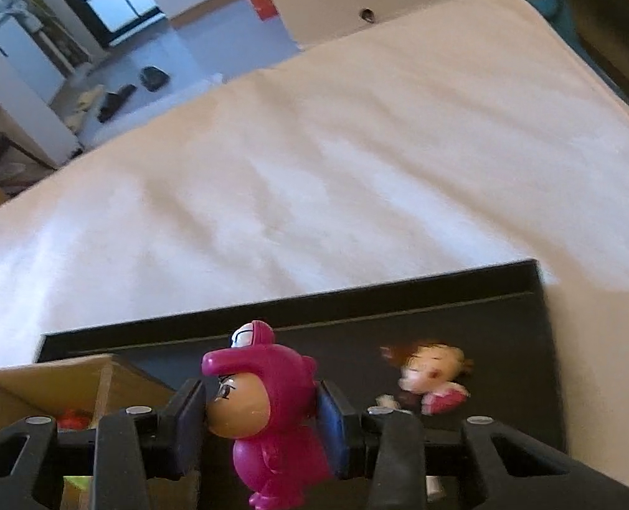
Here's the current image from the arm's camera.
What distance is the spot at pixel 114,288 from the camera at? Report lengths in mm. Format: JSON Answer: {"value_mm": 408}
Can you tell me which is farther away, the spot at pixel 525,398 or the spot at pixel 497,440? Format: JSON Answer: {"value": "spot at pixel 525,398"}
What's the distance from my viewpoint to the spot at pixel 534,228? Report lengths in mm. Format: JSON Answer: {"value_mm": 274}
Depth-wise, which is further back, the spot at pixel 528,370 or the spot at pixel 13,356? Format: JSON Answer: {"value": "spot at pixel 13,356"}
Find the real distance, not the image one, between the spot at pixel 114,288 and the spot at pixel 528,370. Report lengths in mm. Format: JSON Answer: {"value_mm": 356}
what is distance of the spot at pixel 255,142 to the camera
Report lengths in mm. Format: JSON Answer: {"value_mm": 458}
How distant is the spot at pixel 525,398 from the spot at pixel 534,228? Report lengths in mm. Format: JSON Answer: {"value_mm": 113}
